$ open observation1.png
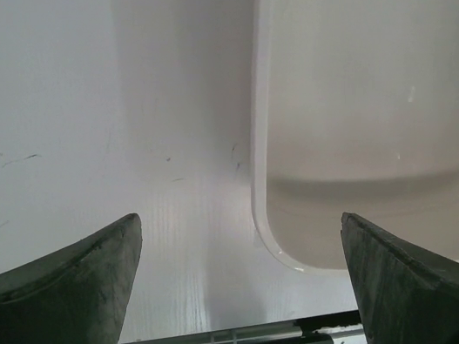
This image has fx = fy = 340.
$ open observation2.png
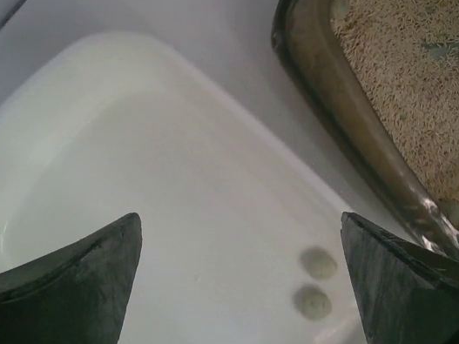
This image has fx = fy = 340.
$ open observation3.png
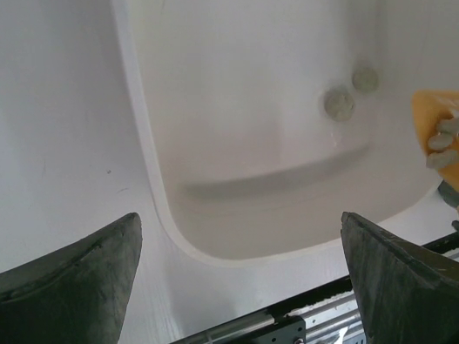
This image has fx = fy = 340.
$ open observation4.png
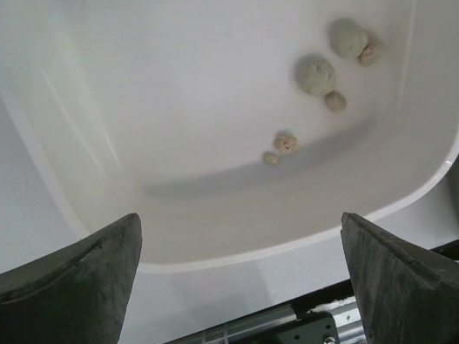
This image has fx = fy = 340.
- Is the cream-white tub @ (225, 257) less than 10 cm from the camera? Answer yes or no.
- No.
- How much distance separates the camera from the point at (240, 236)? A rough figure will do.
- 29 cm.
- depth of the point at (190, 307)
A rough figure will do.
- 38 cm.
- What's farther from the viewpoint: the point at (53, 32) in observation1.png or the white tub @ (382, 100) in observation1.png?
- The white tub @ (382, 100) in observation1.png.
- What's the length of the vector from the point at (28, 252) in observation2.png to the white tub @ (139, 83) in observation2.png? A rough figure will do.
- 23 cm.
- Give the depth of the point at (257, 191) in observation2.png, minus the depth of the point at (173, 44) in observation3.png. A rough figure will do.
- 7 cm.
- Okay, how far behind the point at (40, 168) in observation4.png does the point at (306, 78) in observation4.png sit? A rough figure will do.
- 8 cm.
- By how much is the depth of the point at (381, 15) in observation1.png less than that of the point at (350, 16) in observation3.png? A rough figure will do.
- 7 cm.
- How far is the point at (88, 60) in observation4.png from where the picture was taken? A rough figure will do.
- 30 cm.
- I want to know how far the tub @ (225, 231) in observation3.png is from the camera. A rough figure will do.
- 34 cm.
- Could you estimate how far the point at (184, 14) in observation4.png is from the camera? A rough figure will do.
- 30 cm.
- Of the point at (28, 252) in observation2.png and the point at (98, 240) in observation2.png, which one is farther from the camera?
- The point at (28, 252) in observation2.png.
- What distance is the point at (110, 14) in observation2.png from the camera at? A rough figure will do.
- 37 cm.
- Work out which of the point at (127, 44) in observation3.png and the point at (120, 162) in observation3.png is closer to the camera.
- The point at (127, 44) in observation3.png.
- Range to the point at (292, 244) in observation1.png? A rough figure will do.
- 29 cm.
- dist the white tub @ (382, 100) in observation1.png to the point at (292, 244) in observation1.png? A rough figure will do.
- 17 cm.
